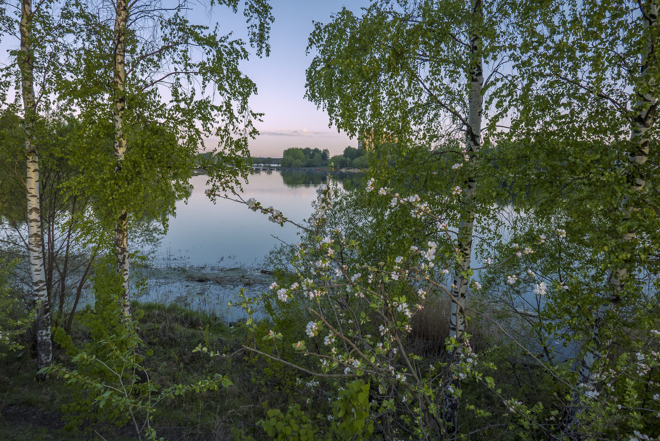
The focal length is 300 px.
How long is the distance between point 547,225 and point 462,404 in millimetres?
4175

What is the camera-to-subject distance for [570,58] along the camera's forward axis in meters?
3.69

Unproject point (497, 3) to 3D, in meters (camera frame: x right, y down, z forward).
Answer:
(2.68, -3.47, 4.85)

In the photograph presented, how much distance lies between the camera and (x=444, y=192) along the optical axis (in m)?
4.89

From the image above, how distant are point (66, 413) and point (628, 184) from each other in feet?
29.2

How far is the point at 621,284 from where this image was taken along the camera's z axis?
153 inches

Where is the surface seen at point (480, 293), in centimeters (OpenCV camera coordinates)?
(405, 195, 817)

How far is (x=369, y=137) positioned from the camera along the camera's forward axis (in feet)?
15.9

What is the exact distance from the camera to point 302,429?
6.57ft

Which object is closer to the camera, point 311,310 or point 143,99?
point 311,310

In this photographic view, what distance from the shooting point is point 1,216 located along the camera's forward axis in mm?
8766

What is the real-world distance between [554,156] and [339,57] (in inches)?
133

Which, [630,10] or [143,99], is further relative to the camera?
[143,99]

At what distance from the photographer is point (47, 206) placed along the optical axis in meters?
8.66

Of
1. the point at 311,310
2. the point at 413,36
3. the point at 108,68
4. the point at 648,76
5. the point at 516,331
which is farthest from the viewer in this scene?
the point at 516,331

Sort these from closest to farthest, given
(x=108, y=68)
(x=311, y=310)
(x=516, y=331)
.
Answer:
1. (x=311, y=310)
2. (x=108, y=68)
3. (x=516, y=331)

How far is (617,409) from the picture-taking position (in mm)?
3395

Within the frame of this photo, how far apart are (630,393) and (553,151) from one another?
2759mm

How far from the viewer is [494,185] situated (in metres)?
4.13

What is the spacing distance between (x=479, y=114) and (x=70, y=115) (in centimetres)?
948

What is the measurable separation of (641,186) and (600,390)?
9.24ft

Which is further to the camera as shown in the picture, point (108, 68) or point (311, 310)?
point (108, 68)

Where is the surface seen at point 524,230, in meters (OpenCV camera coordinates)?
(4.83, 0.26, 7.56)
